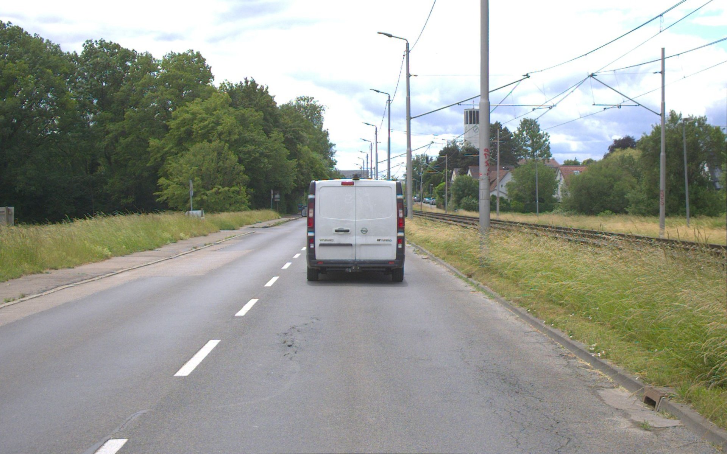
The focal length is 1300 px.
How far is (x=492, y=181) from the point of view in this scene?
86.7 feet

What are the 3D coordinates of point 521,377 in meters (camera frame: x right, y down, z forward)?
(1.44, 1.38, 11.63)

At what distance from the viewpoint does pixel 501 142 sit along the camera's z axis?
26552 millimetres

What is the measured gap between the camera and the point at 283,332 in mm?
15232

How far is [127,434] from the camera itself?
8.46 meters

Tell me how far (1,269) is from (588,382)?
16.2 metres

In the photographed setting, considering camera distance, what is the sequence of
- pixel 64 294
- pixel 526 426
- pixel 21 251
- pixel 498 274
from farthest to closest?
pixel 21 251 > pixel 498 274 > pixel 64 294 > pixel 526 426

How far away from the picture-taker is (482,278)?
82.8 feet

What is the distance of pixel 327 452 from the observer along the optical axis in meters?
8.05

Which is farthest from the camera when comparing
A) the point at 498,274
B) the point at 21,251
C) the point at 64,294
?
the point at 21,251

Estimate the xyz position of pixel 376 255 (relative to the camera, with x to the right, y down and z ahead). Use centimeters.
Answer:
(28, 60, 2331)

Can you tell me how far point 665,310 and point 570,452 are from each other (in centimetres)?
245

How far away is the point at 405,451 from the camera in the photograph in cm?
808

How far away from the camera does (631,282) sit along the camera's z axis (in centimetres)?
1275

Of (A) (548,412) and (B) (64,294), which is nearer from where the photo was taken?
(A) (548,412)

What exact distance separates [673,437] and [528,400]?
177 cm

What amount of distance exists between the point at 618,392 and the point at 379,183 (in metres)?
12.9

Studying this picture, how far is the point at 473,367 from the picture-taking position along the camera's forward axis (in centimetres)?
1228

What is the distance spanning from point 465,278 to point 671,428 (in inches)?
687

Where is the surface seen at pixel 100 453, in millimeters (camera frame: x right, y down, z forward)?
(-1578, 1389, 7843)

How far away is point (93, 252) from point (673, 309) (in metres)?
26.2

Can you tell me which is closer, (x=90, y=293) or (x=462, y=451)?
(x=462, y=451)

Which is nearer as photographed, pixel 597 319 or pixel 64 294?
pixel 597 319
